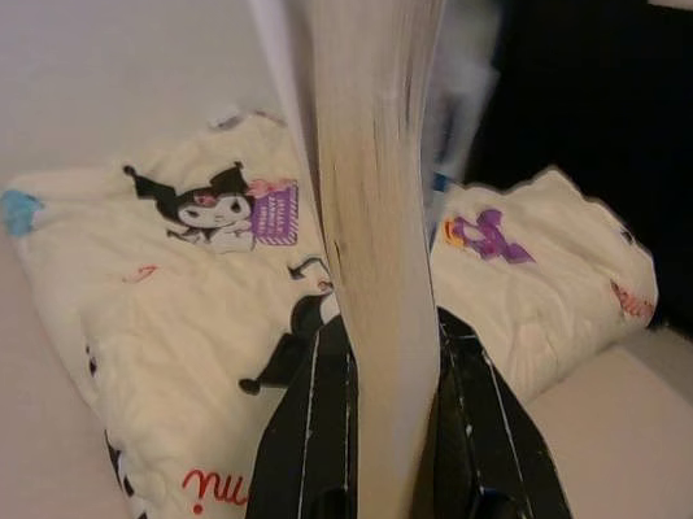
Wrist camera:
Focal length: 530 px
| the upright book at 371,222 camera range | 71 mm |
| the spot at pixel 121,165 depth | 830 mm |
| the spot at pixel 127,239 distance from lens | 722 mm |
